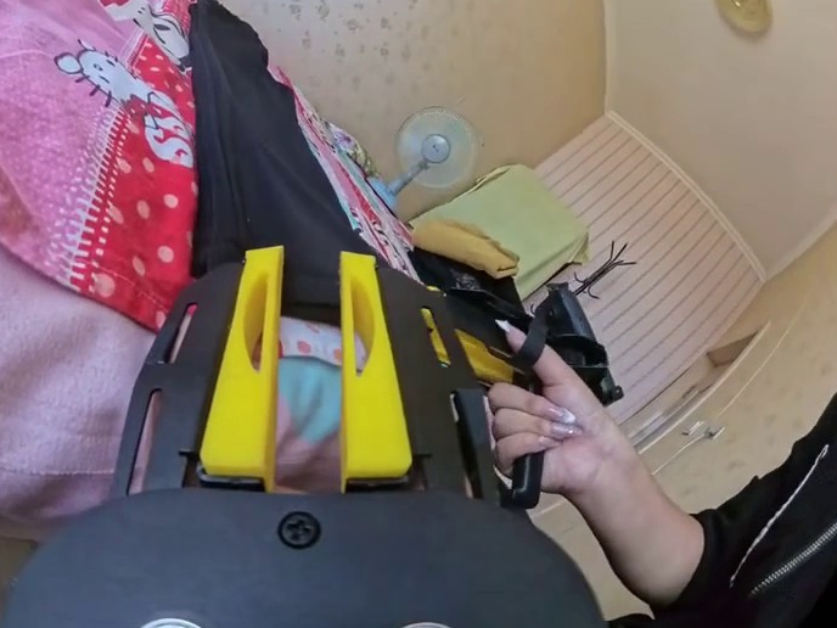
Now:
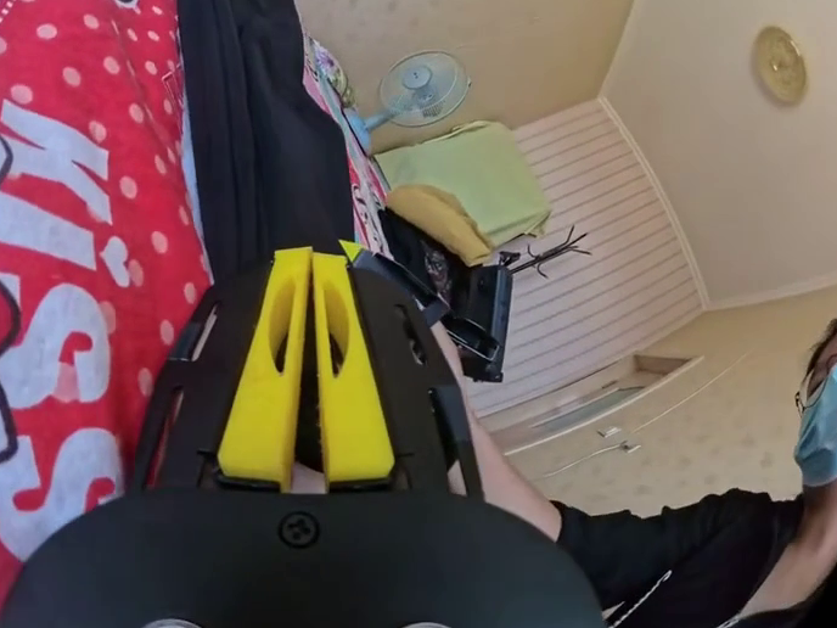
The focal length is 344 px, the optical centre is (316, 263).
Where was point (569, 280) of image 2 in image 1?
[625, 298]
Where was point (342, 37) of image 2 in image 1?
[353, 116]
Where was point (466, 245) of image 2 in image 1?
[489, 259]
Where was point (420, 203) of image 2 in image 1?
[442, 235]
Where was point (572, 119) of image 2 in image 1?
[586, 142]
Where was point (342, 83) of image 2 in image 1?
[361, 155]
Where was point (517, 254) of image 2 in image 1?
[565, 284]
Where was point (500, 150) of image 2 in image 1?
[526, 189]
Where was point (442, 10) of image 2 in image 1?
[434, 72]
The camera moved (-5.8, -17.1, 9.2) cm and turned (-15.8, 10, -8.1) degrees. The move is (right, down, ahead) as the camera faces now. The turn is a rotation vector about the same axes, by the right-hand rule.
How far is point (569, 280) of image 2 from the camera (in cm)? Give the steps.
Match in image 1: (625, 298)
Lens distortion: too large to triangulate
Depth by eye ~ 218.9 cm
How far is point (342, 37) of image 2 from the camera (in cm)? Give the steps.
Match in image 1: (353, 116)
Lens distortion: too large to triangulate
Depth by eye ~ 140.6 cm
